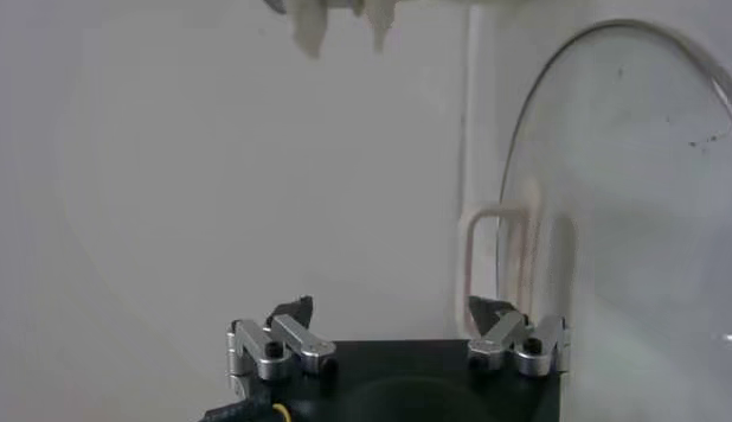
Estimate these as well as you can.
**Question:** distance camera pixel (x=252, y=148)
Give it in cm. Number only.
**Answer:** 64.4

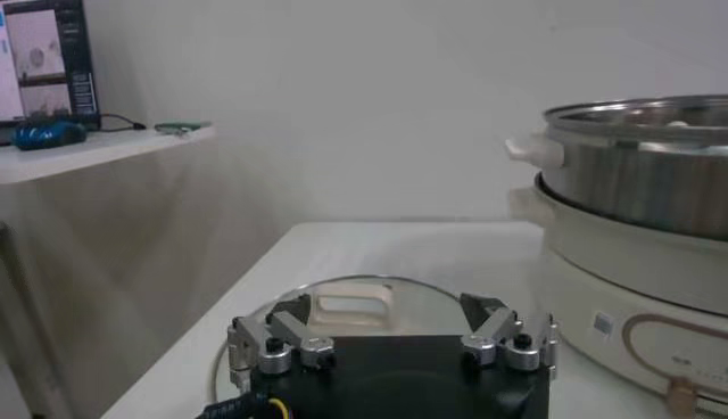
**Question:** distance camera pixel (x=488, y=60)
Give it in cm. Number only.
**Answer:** 63.2

